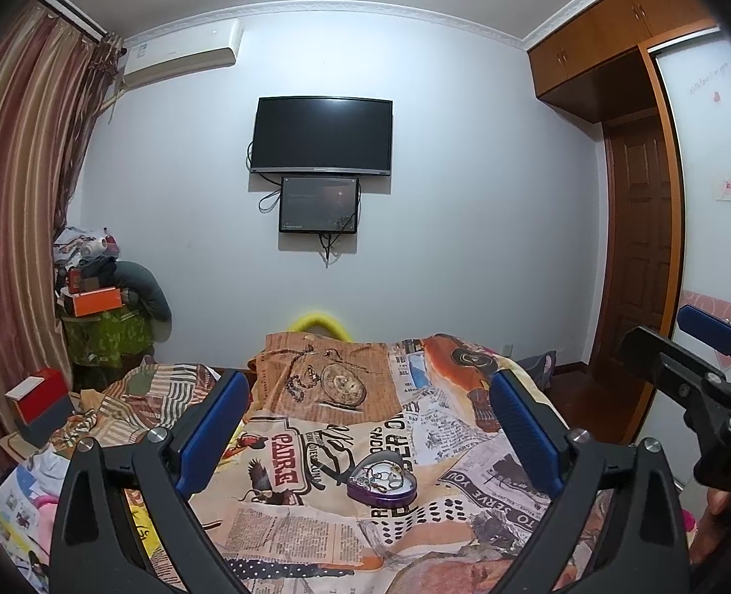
Input: Locate a TV and estimate the distance from the camera (meters). Write "n/a" for anything that's not in the picture.
Output: (x=323, y=137), 1.36 metres
Input: Can you see the newspaper-print bedspread? Return a boolean.
Output: True
